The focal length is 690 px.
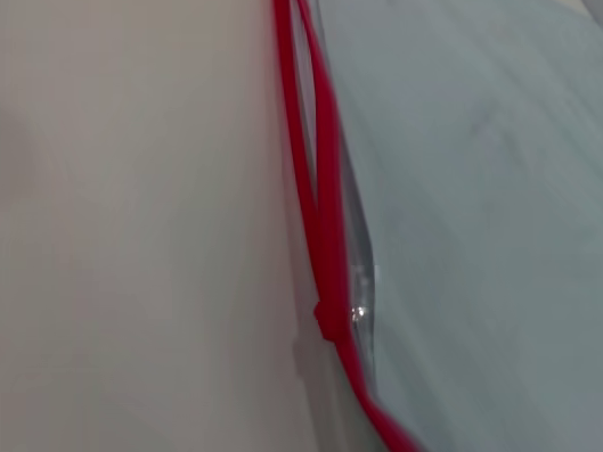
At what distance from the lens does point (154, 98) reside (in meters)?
0.210

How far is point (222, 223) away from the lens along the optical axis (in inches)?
7.90

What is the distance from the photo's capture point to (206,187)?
20.4cm

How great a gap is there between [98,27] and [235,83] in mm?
44

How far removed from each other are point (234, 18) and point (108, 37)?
0.049m

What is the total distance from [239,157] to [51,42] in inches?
2.44

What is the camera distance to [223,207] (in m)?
0.204

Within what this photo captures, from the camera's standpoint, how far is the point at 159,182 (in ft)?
0.646

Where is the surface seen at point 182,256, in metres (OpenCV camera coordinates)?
(-0.032, 0.008, 0.190)

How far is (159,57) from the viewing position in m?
0.218

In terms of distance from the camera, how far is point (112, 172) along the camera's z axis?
0.192 metres

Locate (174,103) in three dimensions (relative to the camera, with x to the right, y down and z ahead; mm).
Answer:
(-38, -37, 212)

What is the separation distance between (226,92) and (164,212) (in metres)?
0.052

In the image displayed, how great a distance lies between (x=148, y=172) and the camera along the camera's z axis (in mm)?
197

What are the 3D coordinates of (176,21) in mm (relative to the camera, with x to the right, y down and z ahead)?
(-41, -67, 228)

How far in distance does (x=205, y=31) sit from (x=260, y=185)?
0.059 meters

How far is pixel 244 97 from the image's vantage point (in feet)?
0.748
